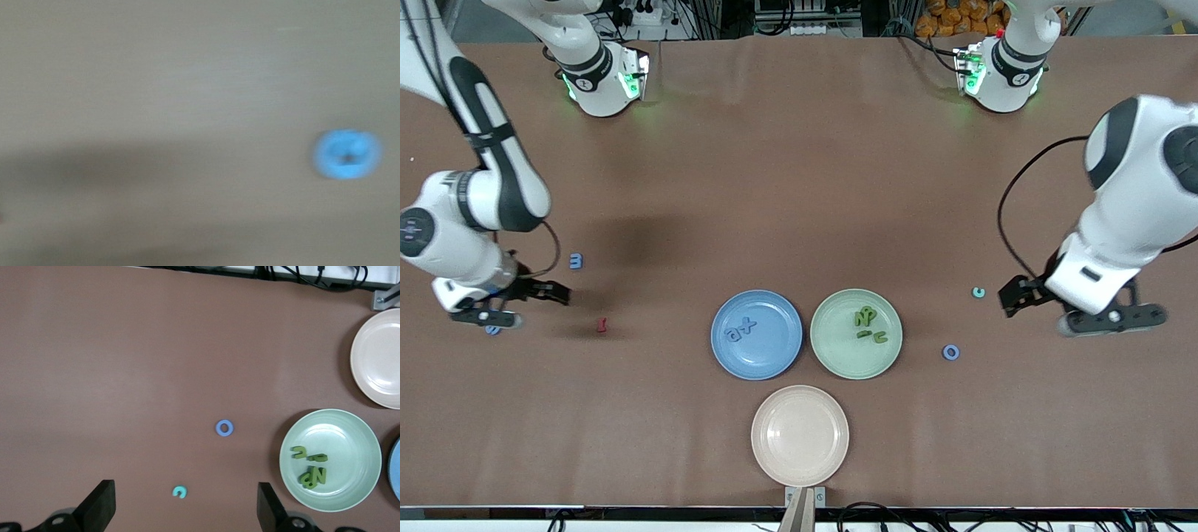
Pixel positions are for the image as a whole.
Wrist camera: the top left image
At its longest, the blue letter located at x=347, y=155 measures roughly 44 millimeters.
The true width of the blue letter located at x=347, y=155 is 32 millimeters.
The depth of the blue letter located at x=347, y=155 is 223 millimeters.
